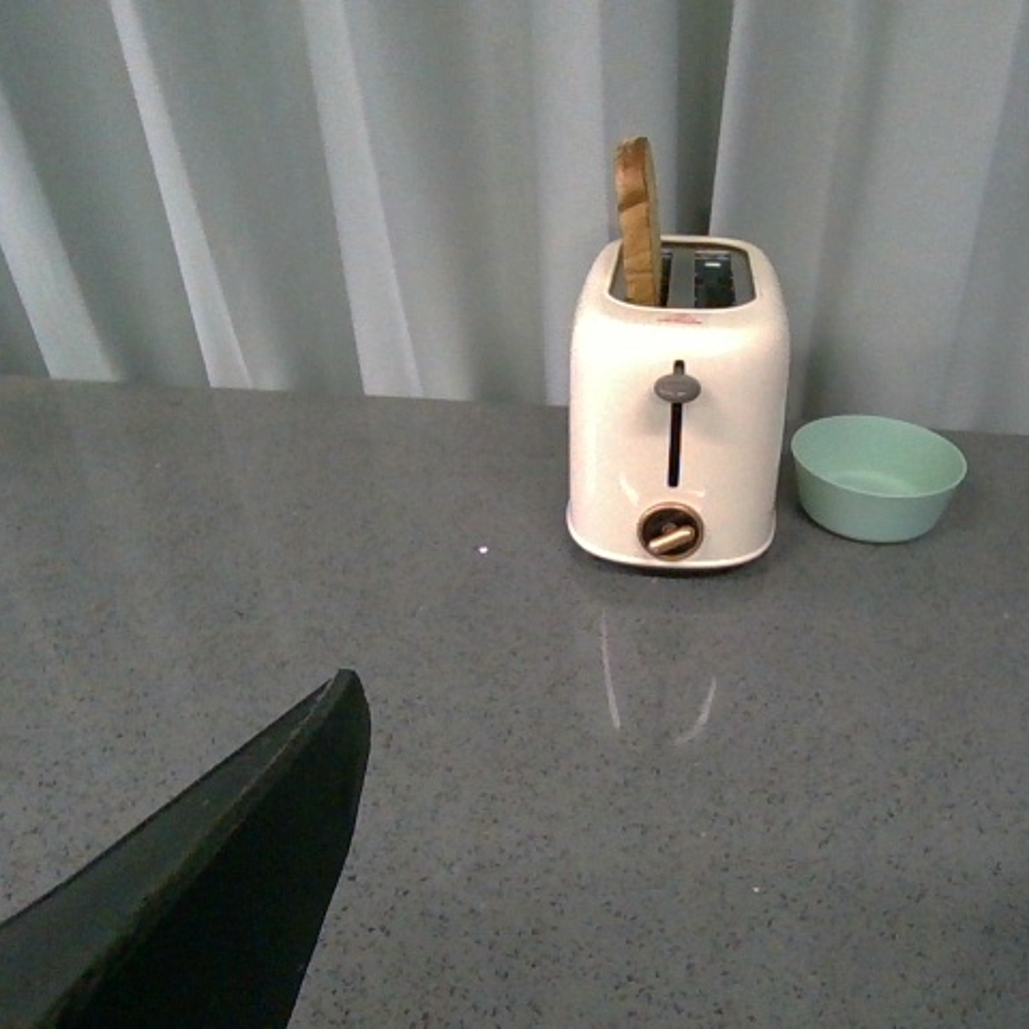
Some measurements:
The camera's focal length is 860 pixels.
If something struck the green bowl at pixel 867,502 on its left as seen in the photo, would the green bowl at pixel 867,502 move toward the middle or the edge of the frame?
The edge
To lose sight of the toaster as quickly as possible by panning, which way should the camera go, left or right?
Left
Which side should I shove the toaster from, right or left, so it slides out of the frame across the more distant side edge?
Right
